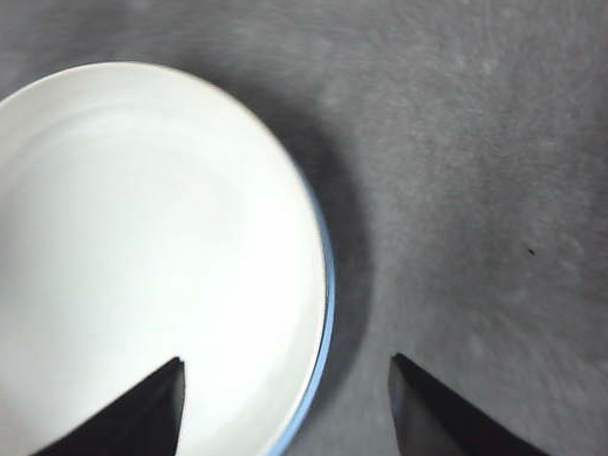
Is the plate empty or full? Empty.
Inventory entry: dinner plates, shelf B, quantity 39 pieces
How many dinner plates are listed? The inventory lists 39 pieces.
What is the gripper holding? The gripper doesn't appear to be holding anything.
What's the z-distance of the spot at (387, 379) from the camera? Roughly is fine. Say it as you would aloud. two hundred sixteen millimetres
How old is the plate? Can't tell from the photo.
